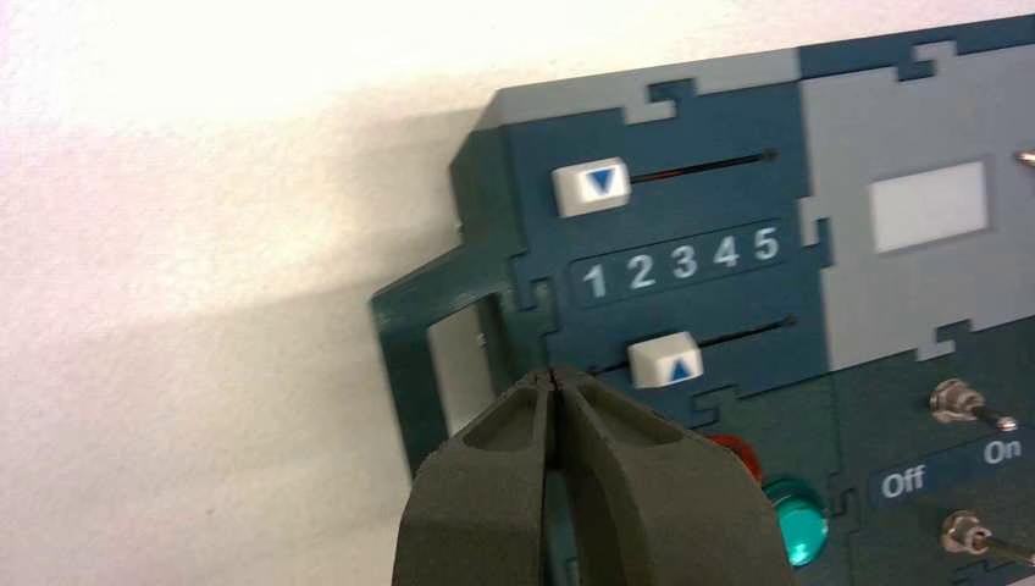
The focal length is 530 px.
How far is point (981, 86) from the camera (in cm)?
18.5
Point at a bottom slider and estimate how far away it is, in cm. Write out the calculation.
Position in the image: (667, 360)
Edges: (630, 369), (700, 353)
Span in the image = √((700 − 630)² + (369 − 353)²) = 72 px
Actual span ≈ 2.1 cm
Depth = focal length × actual span ÷ span in the image = 530 × 2.1 ÷ 72 = 15.5 cm
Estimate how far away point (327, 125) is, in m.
0.222
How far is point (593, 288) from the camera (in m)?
0.162
